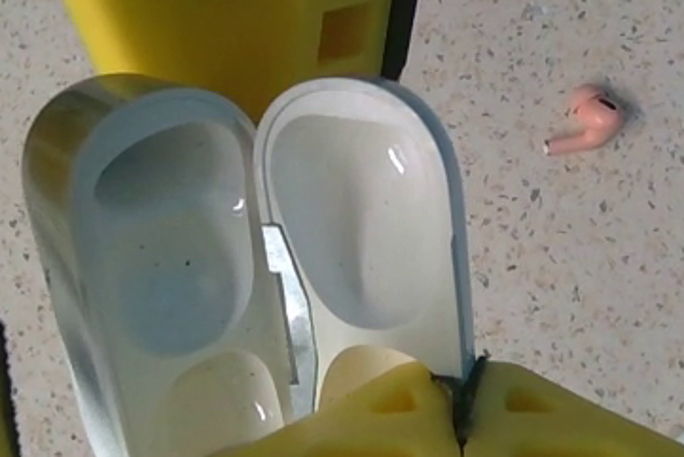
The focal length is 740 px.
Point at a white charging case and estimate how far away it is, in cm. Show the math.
Location: (243, 272)
Edges: (57, 315), (462, 208)
Apparent span = √((462 - 57)² + (315 - 208)²) = 419 px
Real span ≈ 4.6 cm
Depth = focal length · real span / apparent span = 740 · 4.6 / 419 = 8.1 cm
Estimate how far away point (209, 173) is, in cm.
8.2
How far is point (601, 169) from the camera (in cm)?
28.5
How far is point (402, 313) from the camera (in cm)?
8.0
